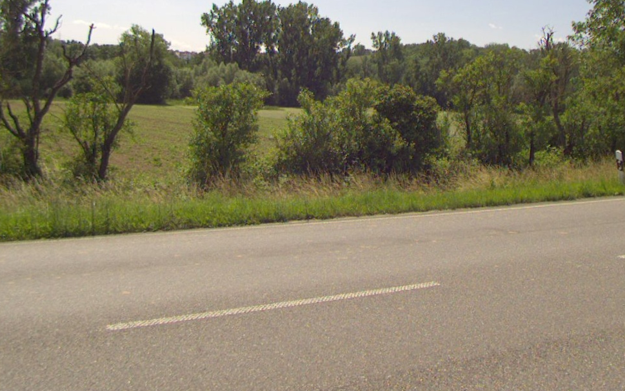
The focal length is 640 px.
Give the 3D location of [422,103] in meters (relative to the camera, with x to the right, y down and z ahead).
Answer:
(3.37, -2.73, 19.37)

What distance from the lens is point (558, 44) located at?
92.4ft

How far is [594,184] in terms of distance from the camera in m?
14.5

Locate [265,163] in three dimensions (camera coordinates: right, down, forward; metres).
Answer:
(-1.35, -0.90, 18.25)

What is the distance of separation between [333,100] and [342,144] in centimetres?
144

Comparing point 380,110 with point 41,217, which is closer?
point 41,217

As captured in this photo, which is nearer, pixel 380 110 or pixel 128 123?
pixel 128 123

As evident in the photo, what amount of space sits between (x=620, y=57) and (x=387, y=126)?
16.8 meters

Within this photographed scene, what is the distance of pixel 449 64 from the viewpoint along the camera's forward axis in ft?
79.7

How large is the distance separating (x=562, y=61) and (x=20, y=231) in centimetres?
2580

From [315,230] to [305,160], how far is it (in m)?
9.60

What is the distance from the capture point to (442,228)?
9233 mm

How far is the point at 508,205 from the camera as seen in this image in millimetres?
11840

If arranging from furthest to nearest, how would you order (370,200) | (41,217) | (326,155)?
(326,155), (370,200), (41,217)

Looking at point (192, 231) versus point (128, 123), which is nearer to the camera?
point (192, 231)

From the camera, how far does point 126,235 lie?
27.0ft

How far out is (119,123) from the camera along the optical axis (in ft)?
54.8

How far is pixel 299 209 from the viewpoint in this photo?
34.4ft

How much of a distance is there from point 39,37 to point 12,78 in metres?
1.60

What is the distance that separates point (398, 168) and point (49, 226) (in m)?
11.8

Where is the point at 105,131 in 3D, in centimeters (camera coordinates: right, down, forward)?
(-525, -158, 1603)

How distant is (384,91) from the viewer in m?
19.2

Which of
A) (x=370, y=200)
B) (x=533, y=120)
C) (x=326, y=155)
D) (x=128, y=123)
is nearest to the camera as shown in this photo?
(x=370, y=200)
